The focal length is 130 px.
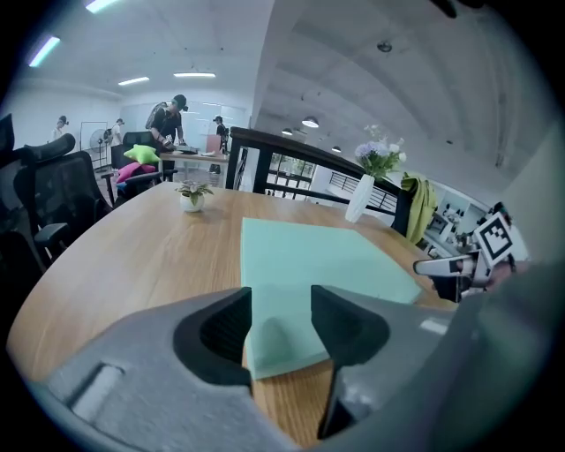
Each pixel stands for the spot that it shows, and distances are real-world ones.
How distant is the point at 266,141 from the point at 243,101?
488.1cm

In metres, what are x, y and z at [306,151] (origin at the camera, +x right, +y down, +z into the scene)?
(0.119, -0.348, 0.605)

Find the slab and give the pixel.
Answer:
[319,256]

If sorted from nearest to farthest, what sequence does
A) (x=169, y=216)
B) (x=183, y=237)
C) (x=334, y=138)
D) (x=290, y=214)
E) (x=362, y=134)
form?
(x=183, y=237) < (x=169, y=216) < (x=290, y=214) < (x=362, y=134) < (x=334, y=138)

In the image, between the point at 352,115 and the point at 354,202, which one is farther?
the point at 352,115

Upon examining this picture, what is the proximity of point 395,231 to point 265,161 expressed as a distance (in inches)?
31.60

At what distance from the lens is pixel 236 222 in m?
0.318

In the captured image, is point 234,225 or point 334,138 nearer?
point 234,225

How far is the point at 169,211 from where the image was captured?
276 mm

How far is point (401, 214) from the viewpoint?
0.813 meters

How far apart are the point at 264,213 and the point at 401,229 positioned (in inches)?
42.35

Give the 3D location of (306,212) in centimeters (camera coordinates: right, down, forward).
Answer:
(9.3, -3.7, 50.7)

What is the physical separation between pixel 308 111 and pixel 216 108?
3440mm

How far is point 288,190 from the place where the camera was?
0.712m

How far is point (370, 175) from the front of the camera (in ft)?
1.539

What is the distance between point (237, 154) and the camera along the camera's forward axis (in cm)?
55.2

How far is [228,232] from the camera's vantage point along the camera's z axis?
273 millimetres

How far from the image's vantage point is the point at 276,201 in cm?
53.4
